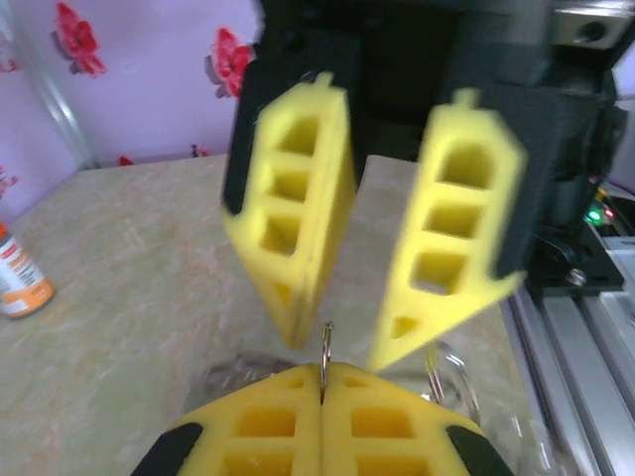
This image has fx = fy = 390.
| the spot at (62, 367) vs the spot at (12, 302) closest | The spot at (62, 367). |
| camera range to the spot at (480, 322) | 31.2 cm. |
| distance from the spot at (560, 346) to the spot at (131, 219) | 54.2 cm. |
